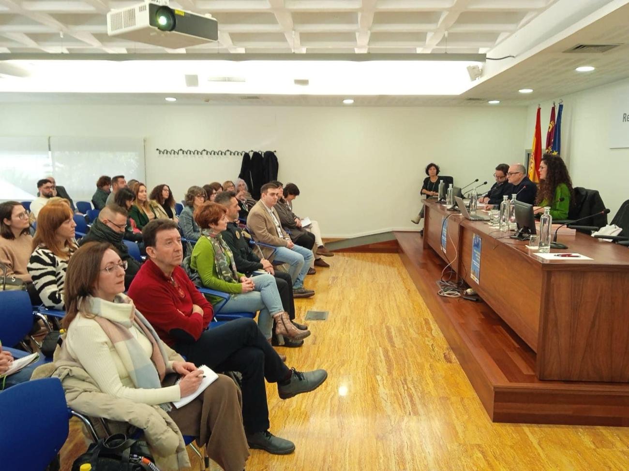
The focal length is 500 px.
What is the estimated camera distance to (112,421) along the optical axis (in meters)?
1.81

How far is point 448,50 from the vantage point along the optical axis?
20.0 feet

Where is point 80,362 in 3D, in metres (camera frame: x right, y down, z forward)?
(-0.86, 0.47, 1.83)

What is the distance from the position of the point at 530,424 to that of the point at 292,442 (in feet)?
4.58

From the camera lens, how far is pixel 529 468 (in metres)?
2.48

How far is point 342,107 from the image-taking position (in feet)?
29.0

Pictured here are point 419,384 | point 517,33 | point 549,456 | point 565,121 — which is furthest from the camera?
point 565,121

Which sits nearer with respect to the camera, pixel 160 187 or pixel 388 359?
pixel 388 359

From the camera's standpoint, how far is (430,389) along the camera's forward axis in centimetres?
334

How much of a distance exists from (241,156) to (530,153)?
5046 mm

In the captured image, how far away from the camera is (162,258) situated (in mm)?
2506

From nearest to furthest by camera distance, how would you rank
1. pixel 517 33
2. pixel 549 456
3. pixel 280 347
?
pixel 549 456 < pixel 280 347 < pixel 517 33

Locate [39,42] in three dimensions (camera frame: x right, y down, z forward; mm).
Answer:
(-3102, -2177, 5602)

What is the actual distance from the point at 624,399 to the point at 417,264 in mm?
3557

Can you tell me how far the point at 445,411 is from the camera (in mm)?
3043

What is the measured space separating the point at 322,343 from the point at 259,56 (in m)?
3.30

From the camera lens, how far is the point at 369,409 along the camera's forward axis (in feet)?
10.0

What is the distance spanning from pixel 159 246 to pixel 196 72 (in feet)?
19.6

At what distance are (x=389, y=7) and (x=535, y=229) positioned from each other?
2.19 metres

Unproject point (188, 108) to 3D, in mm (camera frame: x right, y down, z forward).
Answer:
(-2265, -2287, 8961)

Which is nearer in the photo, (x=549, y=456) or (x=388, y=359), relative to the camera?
(x=549, y=456)

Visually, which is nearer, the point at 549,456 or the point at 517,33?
the point at 549,456

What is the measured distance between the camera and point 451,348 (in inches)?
159
